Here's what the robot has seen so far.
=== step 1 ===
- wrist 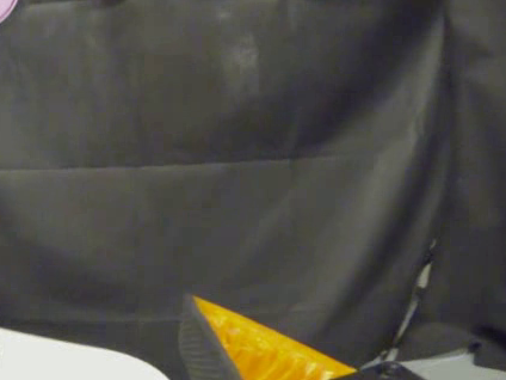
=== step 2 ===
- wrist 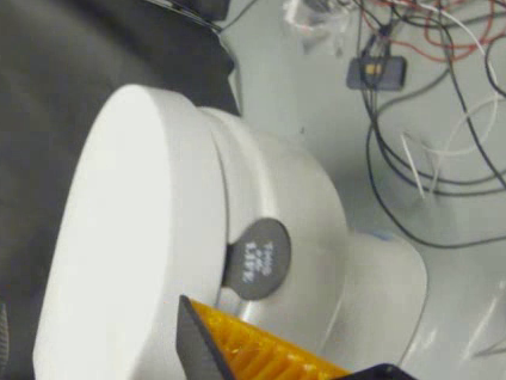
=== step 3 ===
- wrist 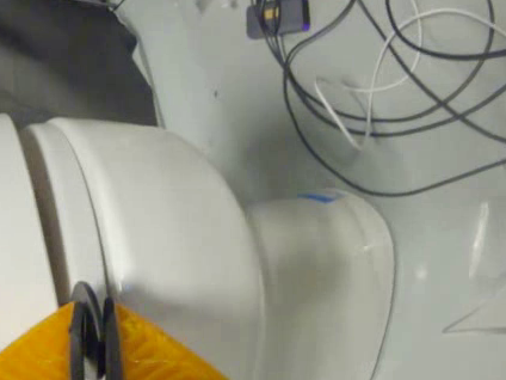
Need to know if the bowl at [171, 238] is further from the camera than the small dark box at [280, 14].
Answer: no
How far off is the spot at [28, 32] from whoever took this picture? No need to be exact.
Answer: ~71 cm
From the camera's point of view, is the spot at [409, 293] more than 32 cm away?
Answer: yes
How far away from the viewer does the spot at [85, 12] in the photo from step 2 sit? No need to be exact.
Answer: ~76 cm
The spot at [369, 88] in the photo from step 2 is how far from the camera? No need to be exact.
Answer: ~67 cm
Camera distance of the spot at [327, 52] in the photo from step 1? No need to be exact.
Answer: ~72 cm
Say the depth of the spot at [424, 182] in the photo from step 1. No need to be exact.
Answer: ~83 cm
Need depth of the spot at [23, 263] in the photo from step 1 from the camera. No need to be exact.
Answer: ~65 cm
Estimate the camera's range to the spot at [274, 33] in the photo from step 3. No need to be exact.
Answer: ~58 cm
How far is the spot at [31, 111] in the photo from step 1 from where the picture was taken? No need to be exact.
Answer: ~61 cm
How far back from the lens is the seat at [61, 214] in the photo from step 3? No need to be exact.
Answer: ~15 cm
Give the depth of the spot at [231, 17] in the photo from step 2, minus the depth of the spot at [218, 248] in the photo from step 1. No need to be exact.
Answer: 38 cm
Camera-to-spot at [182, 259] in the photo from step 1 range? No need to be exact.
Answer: ~73 cm
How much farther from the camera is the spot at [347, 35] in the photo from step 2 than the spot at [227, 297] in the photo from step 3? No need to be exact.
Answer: 57 cm
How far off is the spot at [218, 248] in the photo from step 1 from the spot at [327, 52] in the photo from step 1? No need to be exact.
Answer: ~48 cm
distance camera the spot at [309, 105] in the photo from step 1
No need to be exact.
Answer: ~74 cm
